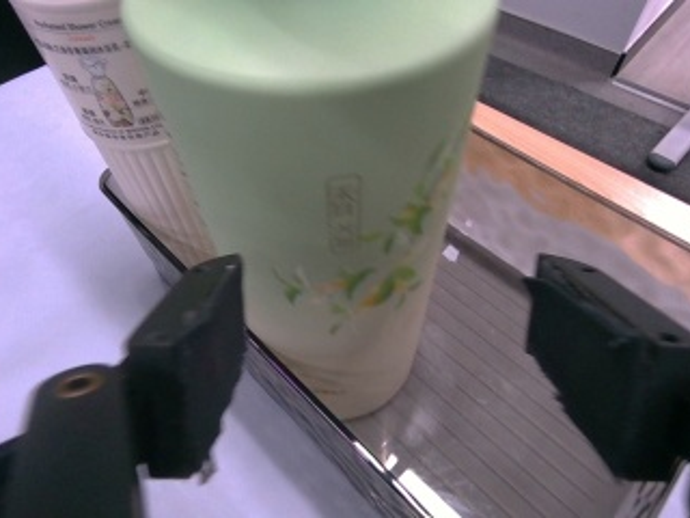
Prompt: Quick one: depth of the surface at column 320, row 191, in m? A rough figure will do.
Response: 0.10

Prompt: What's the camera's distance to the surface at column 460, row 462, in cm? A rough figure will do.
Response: 21

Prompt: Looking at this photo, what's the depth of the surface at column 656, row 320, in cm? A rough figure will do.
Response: 7

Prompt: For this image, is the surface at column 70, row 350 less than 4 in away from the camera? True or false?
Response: False.

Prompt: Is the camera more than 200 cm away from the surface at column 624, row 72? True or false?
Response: False.

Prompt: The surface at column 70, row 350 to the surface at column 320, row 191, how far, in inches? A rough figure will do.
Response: 9

